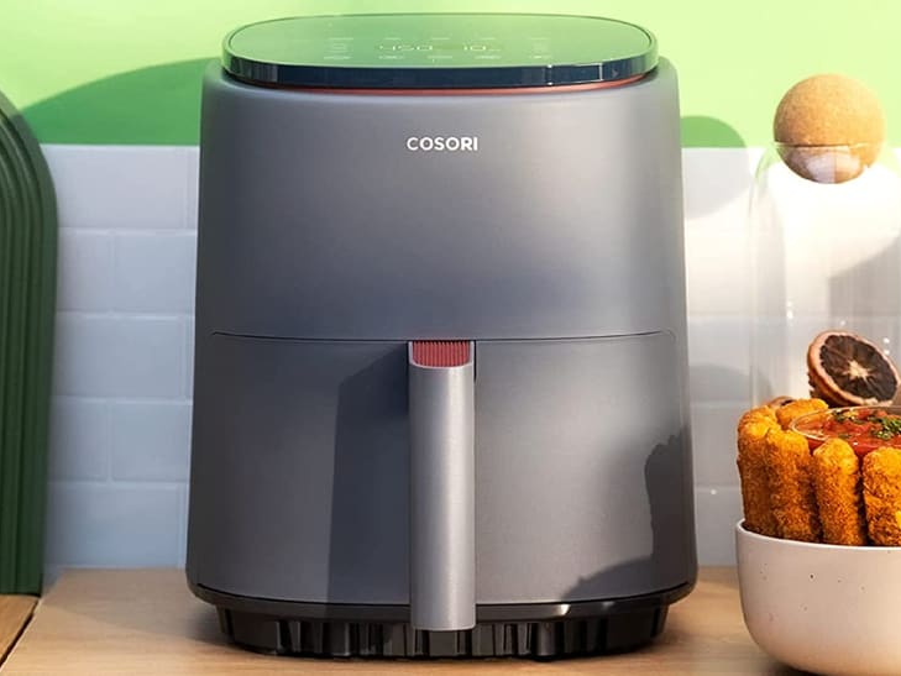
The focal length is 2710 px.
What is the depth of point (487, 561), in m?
1.281
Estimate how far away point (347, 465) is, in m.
1.281
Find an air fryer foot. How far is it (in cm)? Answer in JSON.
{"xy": [462, 643], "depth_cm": 130.1}
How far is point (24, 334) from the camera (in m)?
1.491
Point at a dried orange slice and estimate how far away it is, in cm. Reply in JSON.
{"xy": [849, 371], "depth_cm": 139.5}
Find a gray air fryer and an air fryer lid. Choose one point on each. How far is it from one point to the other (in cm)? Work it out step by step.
Gray air fryer: at (439, 340), depth ~ 127.5 cm
Air fryer lid: at (439, 51), depth ~ 131.7 cm
Gap across the image ~ 14.0 cm
Depth gap = 131.7 - 127.5 = 4.2 cm
Total distance = sqrt(gap across the image**2 + depth gap**2) = sqrt(14.0**2 + 4.2**2) = 14.6 cm
